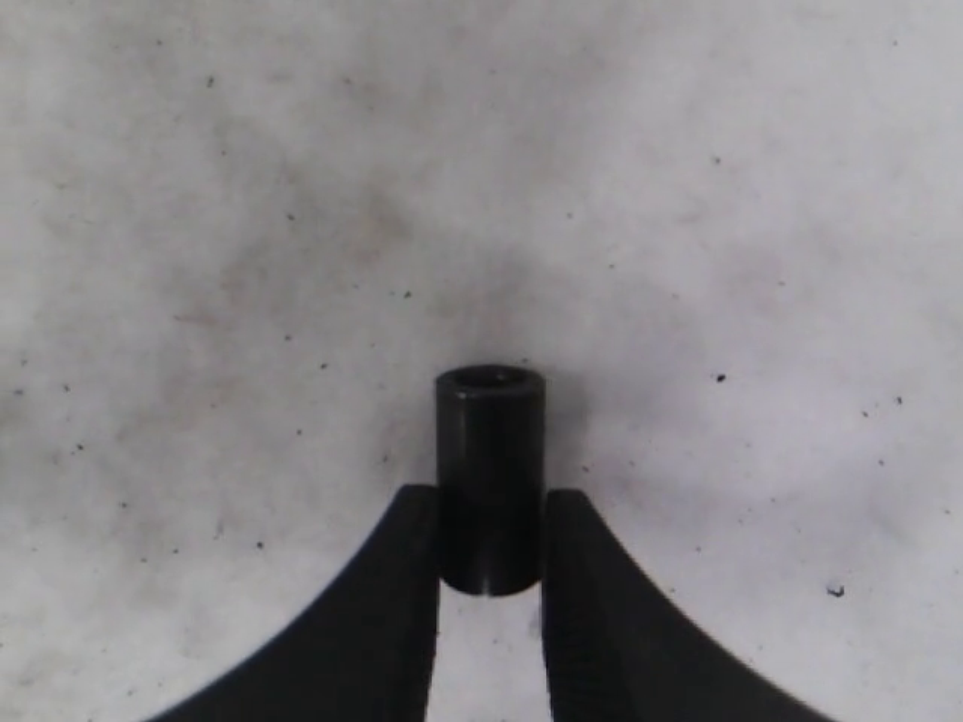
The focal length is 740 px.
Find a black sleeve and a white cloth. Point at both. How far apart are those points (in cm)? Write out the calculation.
Black sleeve: pixel (491, 438), depth: about 11.1 cm
White cloth: pixel (227, 227), depth: about 12.3 cm
Offset in the image plane: about 5.4 cm
Depth offset = 12.3 - 11.1 = 1.2 cm
Straight-line distance = sqrt(offset in the image plane^2 + depth offset^2) = sqrt(5.4^2 + 1.2^2) = 5.5 cm
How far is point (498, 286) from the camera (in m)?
0.126
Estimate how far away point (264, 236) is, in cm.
12.3
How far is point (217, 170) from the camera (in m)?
0.122
